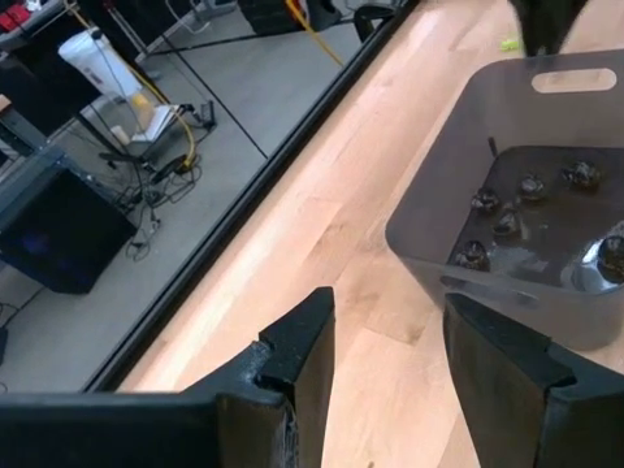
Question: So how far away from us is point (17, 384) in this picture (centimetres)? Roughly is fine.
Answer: 209

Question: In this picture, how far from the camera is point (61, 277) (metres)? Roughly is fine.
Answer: 2.24

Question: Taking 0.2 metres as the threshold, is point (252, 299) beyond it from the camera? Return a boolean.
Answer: True

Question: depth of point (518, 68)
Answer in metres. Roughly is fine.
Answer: 0.32

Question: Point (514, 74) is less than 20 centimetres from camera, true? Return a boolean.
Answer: False

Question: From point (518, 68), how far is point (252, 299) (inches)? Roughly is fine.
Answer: 12

